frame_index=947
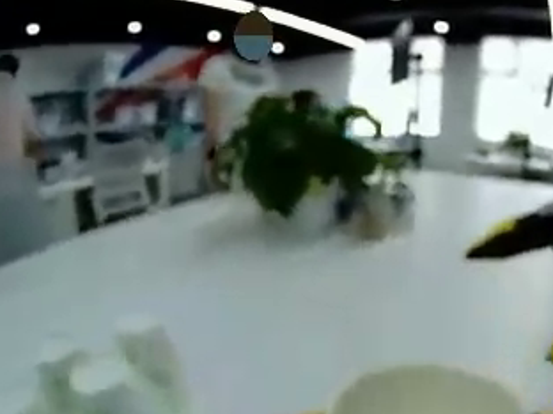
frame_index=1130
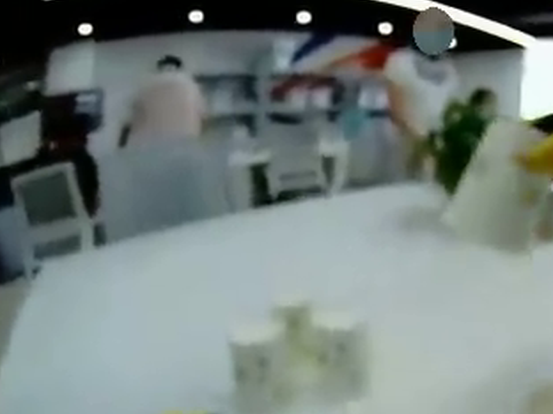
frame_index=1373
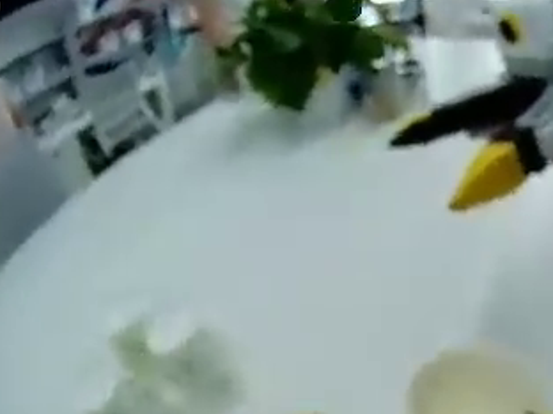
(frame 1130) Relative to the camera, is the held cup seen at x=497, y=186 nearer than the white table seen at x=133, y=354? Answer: yes
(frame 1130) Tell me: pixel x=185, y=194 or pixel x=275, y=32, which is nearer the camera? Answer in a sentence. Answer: Of pixel x=185, y=194 and pixel x=275, y=32, the camera is closer to pixel x=185, y=194.
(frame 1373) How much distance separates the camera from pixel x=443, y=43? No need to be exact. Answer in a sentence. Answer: Relative to the camera, pixel x=443, y=43 sits at a depth of 1515 mm.
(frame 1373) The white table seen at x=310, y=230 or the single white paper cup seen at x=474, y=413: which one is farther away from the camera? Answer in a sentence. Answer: In terms of distance to the camera, between the white table seen at x=310, y=230 and the single white paper cup seen at x=474, y=413 the larger belongs to the white table.
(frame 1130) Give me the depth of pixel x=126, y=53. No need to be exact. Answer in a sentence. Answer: Seen from the camera, pixel x=126, y=53 lies at a depth of 4611 mm.
